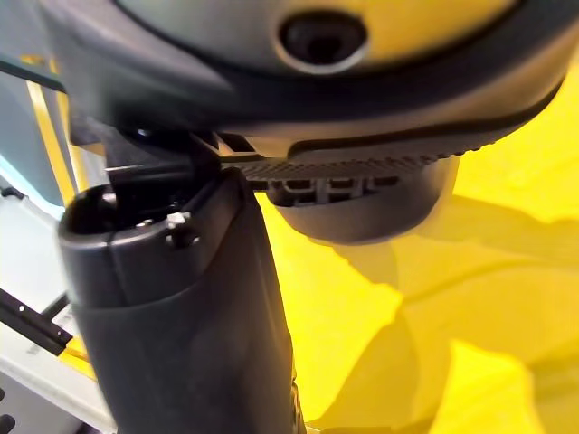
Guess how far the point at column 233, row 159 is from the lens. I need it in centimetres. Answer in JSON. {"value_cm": 7.3}
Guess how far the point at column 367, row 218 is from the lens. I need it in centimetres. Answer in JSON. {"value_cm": 15.8}
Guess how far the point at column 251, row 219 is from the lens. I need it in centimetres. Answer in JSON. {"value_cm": 7.4}
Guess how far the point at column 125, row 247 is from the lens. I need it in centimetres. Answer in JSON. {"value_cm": 4.9}
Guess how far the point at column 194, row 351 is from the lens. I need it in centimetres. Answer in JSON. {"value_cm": 5.7}
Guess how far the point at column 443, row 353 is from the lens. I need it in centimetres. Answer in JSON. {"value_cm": 19.2}
